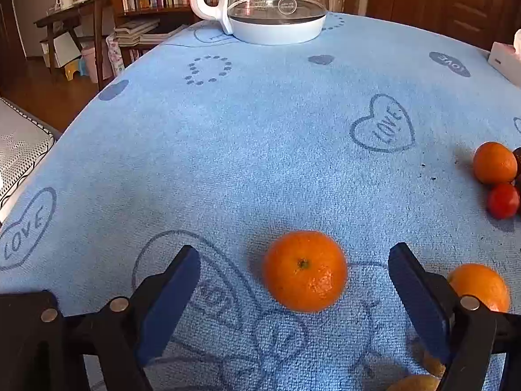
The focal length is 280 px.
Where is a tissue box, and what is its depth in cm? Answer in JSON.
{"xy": [506, 59], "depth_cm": 34.6}
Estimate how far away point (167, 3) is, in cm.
133.0
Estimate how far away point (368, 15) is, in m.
1.201
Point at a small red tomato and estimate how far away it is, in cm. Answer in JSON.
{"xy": [504, 201], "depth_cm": 15.7}
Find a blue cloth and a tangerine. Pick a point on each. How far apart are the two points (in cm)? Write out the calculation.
Blue cloth: pixel (220, 144), depth ≈ 20.0 cm
Tangerine: pixel (305, 264), depth ≈ 11.2 cm
Gap across the image ≈ 8.4 cm
Depth gap = 20.0 − 11.2 = 8.8 cm
Total distance = √(gap across the image² + depth gap²) = √(8.4² + 8.8²) = 12.2 cm
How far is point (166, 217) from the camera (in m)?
0.155
